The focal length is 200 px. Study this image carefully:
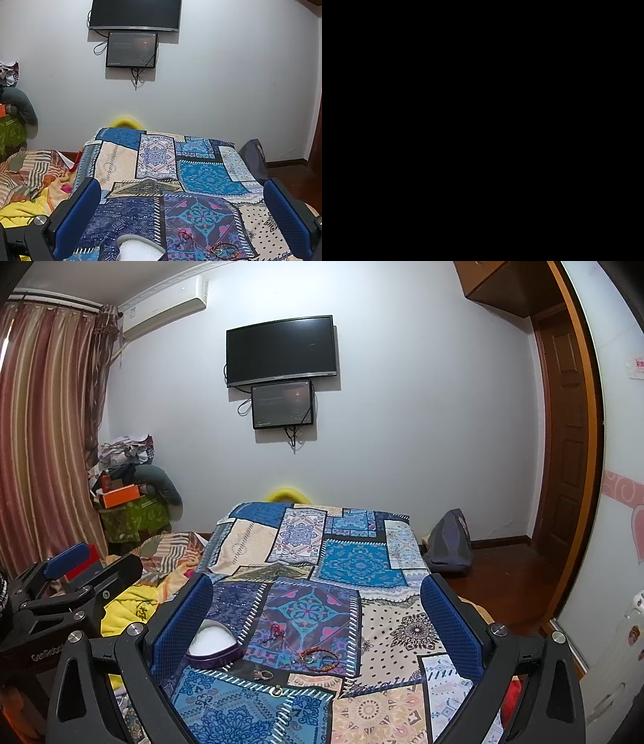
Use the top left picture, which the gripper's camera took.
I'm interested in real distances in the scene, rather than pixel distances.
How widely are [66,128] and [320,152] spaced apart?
2.652 m

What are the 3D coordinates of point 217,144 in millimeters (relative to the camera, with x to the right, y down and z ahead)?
(292, 77, 985)

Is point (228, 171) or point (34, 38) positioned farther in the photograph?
point (34, 38)

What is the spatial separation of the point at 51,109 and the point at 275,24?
228.8 centimetres

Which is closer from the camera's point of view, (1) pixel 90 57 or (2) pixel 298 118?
(1) pixel 90 57

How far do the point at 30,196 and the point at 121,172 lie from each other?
460 mm

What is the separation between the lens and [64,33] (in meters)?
1.381

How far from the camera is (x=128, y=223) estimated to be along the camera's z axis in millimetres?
411

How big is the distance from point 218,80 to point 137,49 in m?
0.744

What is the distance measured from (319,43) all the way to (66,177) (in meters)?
2.679

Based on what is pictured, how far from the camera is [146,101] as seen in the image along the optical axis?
1.613 m

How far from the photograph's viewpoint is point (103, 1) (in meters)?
1.279

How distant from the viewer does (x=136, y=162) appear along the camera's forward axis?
826 millimetres

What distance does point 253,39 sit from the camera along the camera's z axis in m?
1.510

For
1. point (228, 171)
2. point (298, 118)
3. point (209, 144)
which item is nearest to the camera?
point (228, 171)

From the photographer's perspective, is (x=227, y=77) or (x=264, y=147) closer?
(x=227, y=77)

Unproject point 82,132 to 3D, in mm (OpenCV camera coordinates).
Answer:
(-707, 18, 1638)

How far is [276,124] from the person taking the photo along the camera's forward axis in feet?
5.825

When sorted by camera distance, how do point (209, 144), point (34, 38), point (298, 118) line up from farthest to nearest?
1. point (298, 118)
2. point (34, 38)
3. point (209, 144)

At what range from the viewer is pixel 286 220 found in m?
0.074

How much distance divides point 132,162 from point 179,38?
1145mm

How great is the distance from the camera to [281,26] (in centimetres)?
147.9

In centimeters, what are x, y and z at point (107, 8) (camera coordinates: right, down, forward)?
(-45.7, -96.9, 130.2)
